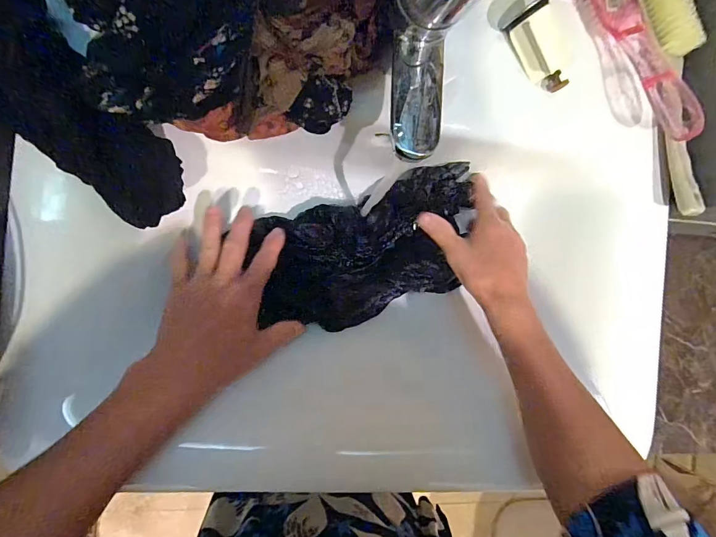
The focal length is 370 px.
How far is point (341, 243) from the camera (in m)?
0.37
